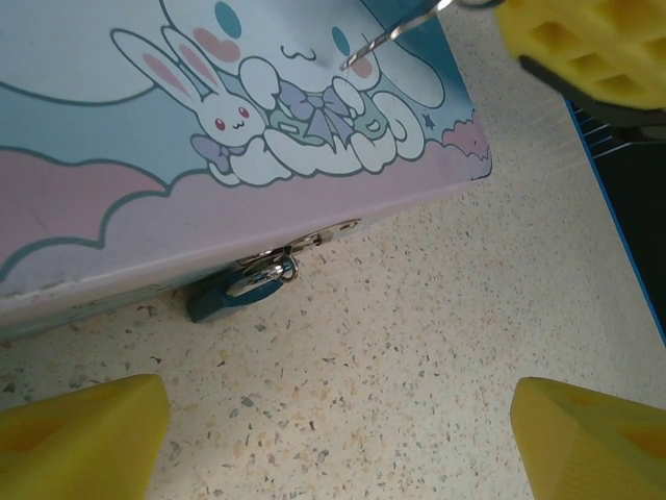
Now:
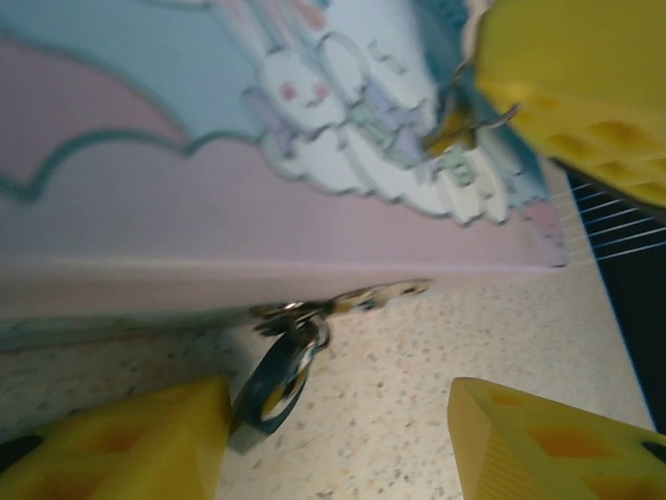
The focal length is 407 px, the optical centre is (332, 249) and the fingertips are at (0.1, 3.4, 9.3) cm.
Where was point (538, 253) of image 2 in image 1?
[458, 172]
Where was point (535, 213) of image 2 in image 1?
[456, 136]
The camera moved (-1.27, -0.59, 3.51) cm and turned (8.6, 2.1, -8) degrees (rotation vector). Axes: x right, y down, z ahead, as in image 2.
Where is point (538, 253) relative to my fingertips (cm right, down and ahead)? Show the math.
In image 1: (458, 172)
Lens distortion: small
With the camera's turn undone = (458, 172) rotated by (-8.6, -2.1, 8) degrees = (445, 251)
Shift in x = 445 - 538 = -93 px
Pixels from centre = 445 - 332 = 113 px
Depth = (focal length * move right - pixels from centre * move ahead) / shift = (407 * (-1.27) - 113 * 3.51) / (-93) = (-516.89 - 396.63) / (-93) = -913.52 / (-93) = 9.8 cm
Right of the camera = (x - centre x) * depth / focal length = (538 - 332) * 9.8 / 407 = 5.0 cm
Down from the camera = (y - centre y) * depth / focal length = (253 - 249) * 9.8 / 407 = 0.1 cm
From the fingertips = (right, down, depth) - fingertips = (5.0, 0.1, 9.8) - (0.1, 3.4, 9.3) = (4.9, -3.3, 0.5) cm
Is that point where the fingertips would close? no
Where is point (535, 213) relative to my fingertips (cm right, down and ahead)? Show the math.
In image 1: (456, 136)
Lens distortion: small
With the camera's turn undone = (456, 136) rotated by (-8.6, -2.1, 8) degrees = (447, 217)
Shift in x = 447 - 535 = -88 px
Pixels from centre = 447 - 332 = 115 px
Depth = (focal length * move right - pixels from centre * move ahead) / shift = (407 * (-1.27) - 115 * 3.51) / (-88) = (-516.89 - 403.65) / (-88) = -920.54 / (-88) = 10.5 cm
Right of the camera = (x - centre x) * depth / focal length = (535 - 332) * 10.5 / 407 = 5.2 cm
Down from the camera = (y - centre y) * depth / focal length = (213 - 249) * 10.5 / 407 = -0.9 cm
From the fingertips = (right, down, depth) - fingertips = (5.2, -0.9, 10.5) - (0.1, 3.4, 9.3) = (5.1, -4.3, 1.2) cm
Is that point where the fingertips would close? no
